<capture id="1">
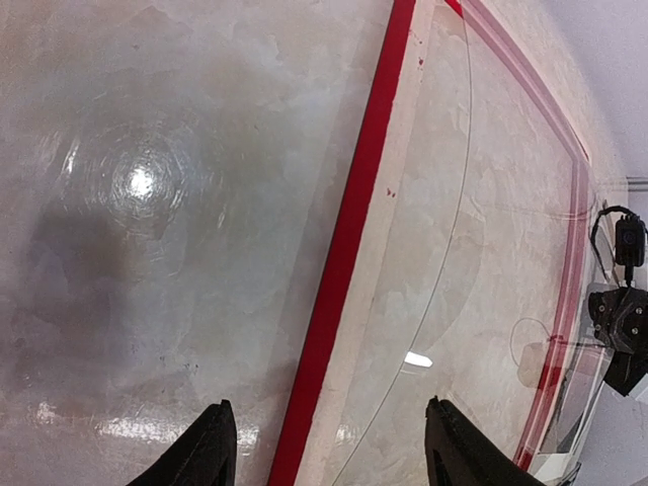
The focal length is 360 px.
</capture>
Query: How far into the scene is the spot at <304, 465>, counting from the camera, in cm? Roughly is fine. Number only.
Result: 14
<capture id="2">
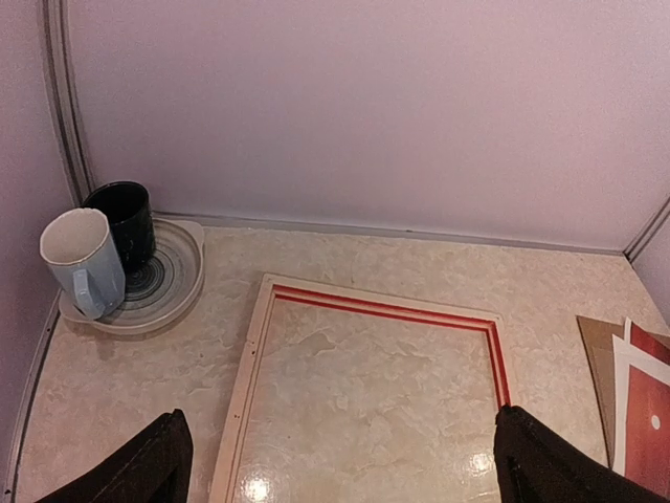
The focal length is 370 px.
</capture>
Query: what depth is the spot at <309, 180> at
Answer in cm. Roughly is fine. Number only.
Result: 54
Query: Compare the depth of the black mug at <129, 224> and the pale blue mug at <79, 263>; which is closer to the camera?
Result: pale blue mug
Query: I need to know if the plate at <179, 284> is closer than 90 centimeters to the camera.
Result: yes
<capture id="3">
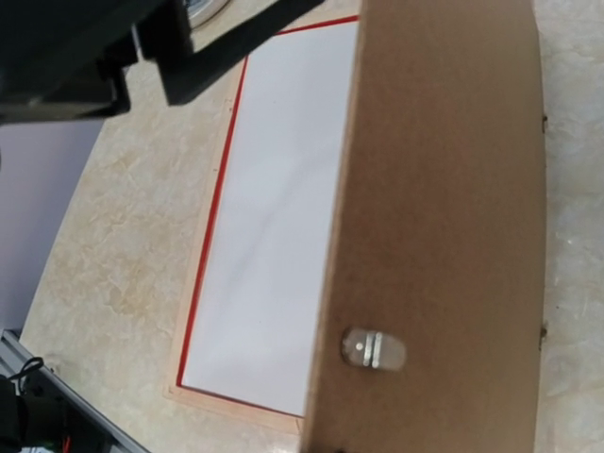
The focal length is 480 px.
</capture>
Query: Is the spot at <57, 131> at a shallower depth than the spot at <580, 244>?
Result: no
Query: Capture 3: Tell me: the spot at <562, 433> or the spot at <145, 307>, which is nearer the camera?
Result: spot at <562, 433>
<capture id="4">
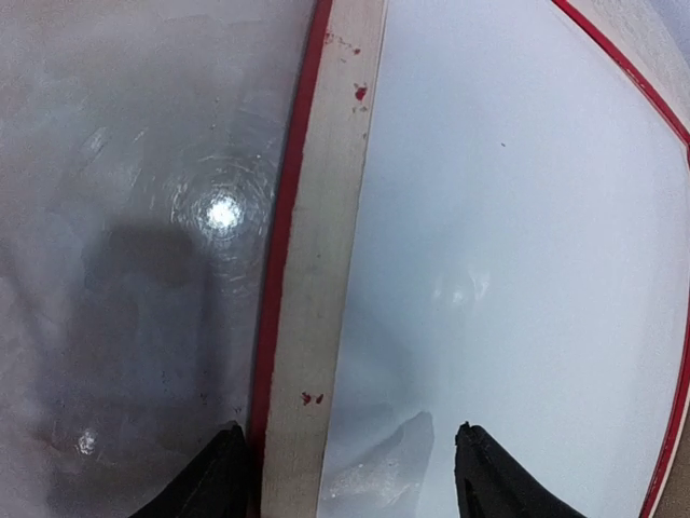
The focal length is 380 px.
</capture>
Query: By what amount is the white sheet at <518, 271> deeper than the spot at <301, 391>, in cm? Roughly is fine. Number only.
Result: 4
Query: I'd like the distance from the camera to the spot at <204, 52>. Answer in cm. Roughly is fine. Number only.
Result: 9
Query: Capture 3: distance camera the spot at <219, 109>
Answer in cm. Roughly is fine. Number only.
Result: 58
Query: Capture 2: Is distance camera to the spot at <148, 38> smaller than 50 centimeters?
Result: yes
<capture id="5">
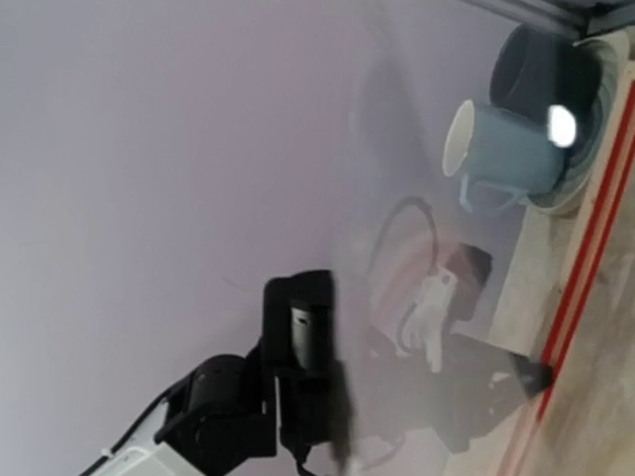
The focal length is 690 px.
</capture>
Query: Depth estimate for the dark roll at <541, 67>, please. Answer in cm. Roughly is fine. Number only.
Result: 67
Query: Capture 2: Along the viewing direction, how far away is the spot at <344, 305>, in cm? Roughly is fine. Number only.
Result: 47
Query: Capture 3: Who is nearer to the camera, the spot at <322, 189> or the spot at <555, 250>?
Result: spot at <555, 250>
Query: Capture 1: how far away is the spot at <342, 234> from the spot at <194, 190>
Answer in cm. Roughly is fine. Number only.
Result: 7
